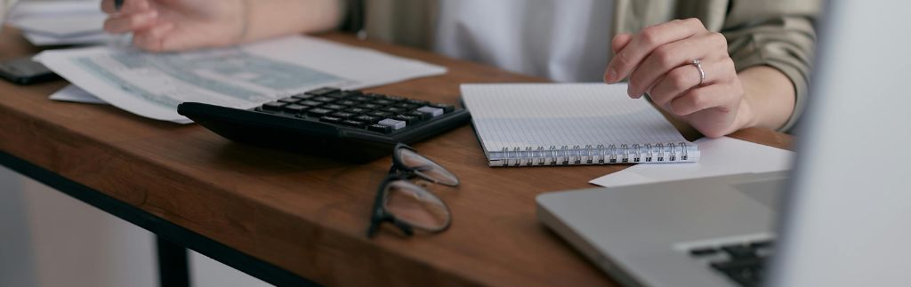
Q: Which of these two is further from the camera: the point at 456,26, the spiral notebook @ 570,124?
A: point at 456,26
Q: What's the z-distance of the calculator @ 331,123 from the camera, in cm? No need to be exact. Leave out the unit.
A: 87
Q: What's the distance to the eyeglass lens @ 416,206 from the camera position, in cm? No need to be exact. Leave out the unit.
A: 77
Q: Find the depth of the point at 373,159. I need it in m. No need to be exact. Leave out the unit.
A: 0.87
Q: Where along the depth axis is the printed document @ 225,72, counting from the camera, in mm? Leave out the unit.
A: 1132
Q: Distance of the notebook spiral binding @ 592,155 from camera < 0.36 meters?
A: no
